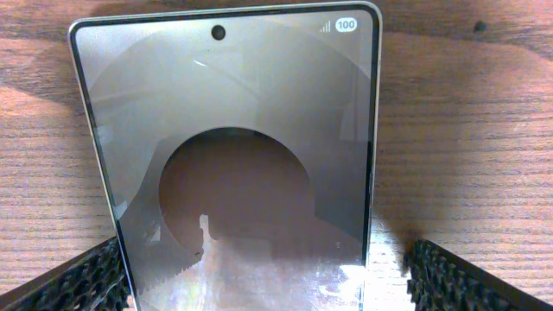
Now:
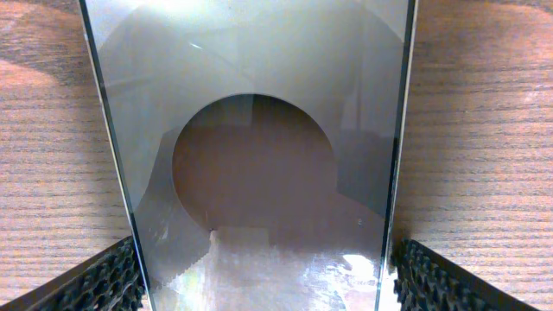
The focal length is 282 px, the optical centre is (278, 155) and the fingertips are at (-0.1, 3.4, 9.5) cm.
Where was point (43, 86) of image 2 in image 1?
[58, 116]
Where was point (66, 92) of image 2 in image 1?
[80, 122]
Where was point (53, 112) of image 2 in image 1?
[67, 140]
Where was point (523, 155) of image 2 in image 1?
[513, 181]
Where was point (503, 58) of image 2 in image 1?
[492, 91]
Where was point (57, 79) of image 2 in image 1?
[72, 110]
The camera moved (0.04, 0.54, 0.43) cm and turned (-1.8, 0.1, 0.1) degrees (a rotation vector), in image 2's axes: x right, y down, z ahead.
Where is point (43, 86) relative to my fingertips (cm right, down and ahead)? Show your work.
Match in image 1: (58, 116)
Lens distortion: small
Corrected for the turn = (58, 116) rotated by (1.8, -0.1, -0.1) degrees = (56, 107)
Shift in y = 107 − 86 = 21 px
Pixels from centre = 107 − 155 = -48 px
Depth = (focal length × move down − pixels from centre × move ahead) / shift = (282 × 0.54 − (-48) × 0.43) / 21 = (152.28 − (-20.64)) / 21 = 172.92 / 21 = 8.2 cm
Right of the camera = (x − centre x) × depth / focal length = (43 − 278) × 8.2 / 282 = -6.8 cm
Down from the camera = (y − centre y) × depth / focal length = (86 − 155) × 8.2 / 282 = -2.0 cm
Offset = (right, down, depth) − fingertips = (-6.8, -2.0, 8.2) − (-0.1, 3.4, 9.5) = (-6.7, -5.4, -1.3) cm
Would the fingertips close on that exact spot? no
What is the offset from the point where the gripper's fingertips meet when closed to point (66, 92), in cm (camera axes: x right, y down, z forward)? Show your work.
Match in image 1: (80, 122)
Lens distortion: small
Corrected for the turn = (80, 122) rotated by (1.8, -0.1, -0.1) degrees = (78, 113)
Shift in y = 113 − 92 = 21 px
Pixels from centre = 113 − 155 = -42 px
Depth = (focal length × move down − pixels from centre × move ahead) / shift = (282 × 0.54 − (-42) × 0.43) / 21 = (152.28 − (-18.06)) / 21 = 170.34 / 21 = 8.1 cm
Right of the camera = (x − centre x) × depth / focal length = (66 − 278) × 8.1 / 282 = -6.1 cm
Down from the camera = (y − centre y) × depth / focal length = (92 − 155) × 8.1 / 282 = -1.8 cm
Offset = (right, down, depth) − fingertips = (-6.1, -1.8, 8.1) − (-0.1, 3.4, 9.5) = (-6.0, -5.2, -1.4) cm
Would the fingertips close on that exact spot? no
